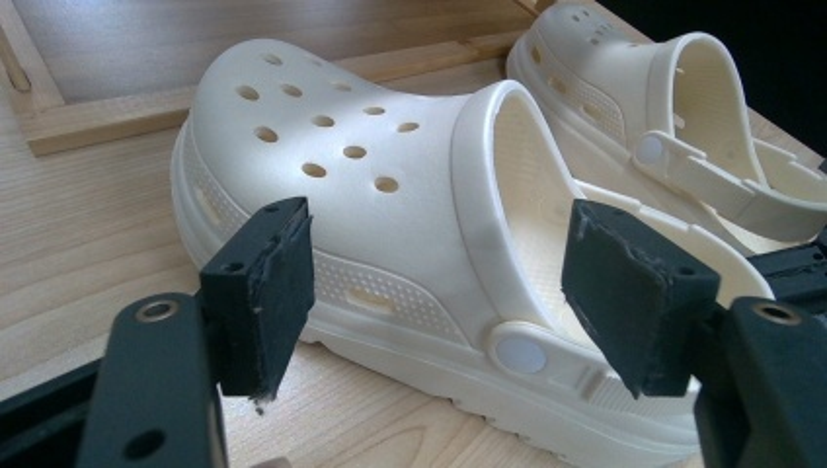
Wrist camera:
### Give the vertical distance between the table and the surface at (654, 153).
Approximately 56mm

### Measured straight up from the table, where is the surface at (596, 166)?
Approximately 21mm

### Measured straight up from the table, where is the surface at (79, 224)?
Approximately 0mm

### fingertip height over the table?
Approximately 97mm

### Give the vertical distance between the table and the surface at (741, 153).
Approximately 58mm

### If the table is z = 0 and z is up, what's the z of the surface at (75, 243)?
Approximately 0mm

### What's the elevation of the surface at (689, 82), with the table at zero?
Approximately 72mm

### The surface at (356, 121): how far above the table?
Approximately 67mm

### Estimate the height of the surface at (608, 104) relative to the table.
Approximately 51mm

